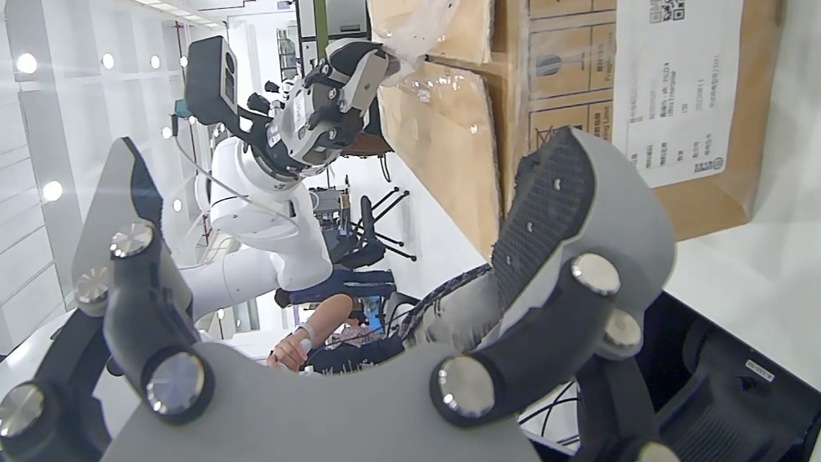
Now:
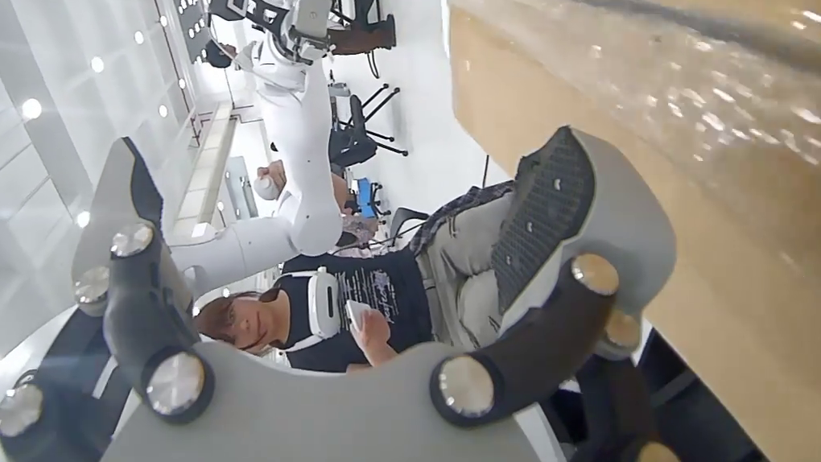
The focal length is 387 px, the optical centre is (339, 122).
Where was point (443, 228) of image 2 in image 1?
[429, 310]
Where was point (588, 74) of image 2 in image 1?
[424, 96]
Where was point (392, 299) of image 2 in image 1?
hidden
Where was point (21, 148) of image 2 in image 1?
[33, 229]
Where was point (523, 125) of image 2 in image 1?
[414, 138]
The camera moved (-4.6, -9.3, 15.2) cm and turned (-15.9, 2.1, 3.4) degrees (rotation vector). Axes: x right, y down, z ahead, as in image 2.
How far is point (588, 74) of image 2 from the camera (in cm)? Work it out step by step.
In image 1: (424, 96)
Lens distortion: too large to triangulate
Depth by eye ~ 15.1 cm
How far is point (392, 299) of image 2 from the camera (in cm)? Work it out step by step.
In image 1: hidden, so can't triangulate
Depth by eye ~ 105.1 cm
